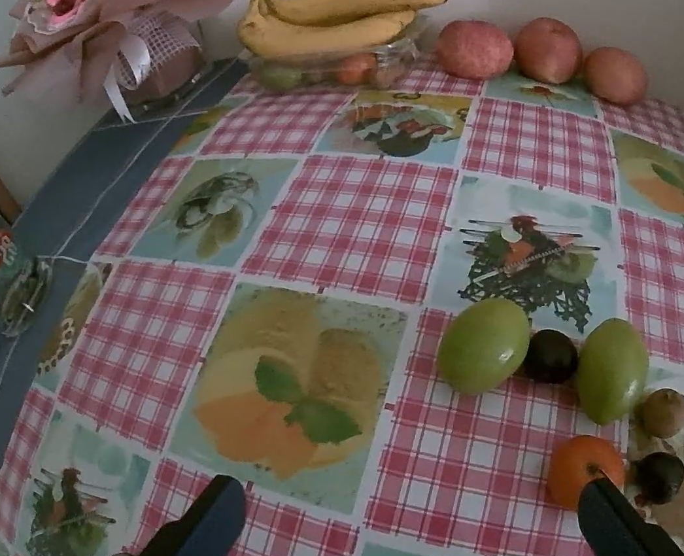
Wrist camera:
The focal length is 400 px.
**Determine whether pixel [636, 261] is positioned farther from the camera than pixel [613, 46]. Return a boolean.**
False

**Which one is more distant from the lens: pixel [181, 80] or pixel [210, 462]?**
Pixel [181, 80].

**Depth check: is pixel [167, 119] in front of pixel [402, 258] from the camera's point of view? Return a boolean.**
False

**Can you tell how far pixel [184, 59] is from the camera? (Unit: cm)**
Around 46.8cm.

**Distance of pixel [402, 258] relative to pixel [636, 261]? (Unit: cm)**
Around 16.2cm.

